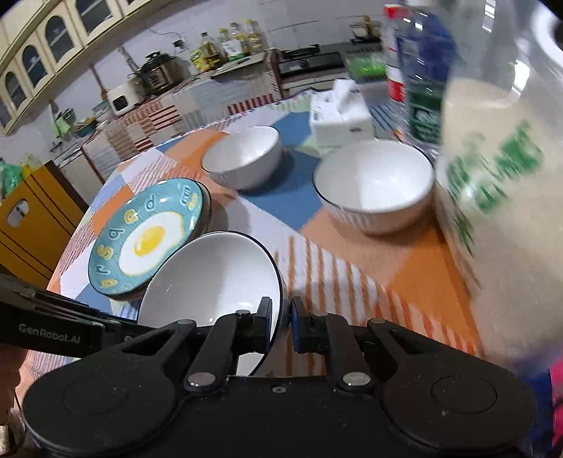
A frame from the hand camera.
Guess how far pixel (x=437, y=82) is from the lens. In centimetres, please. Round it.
18 cm
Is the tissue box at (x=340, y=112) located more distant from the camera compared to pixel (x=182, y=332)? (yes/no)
Yes
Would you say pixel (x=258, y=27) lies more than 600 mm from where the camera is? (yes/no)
Yes
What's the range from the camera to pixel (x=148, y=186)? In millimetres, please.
506 mm
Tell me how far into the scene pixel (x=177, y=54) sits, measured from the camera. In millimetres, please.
1289 mm
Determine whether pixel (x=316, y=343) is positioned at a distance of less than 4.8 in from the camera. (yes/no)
Yes
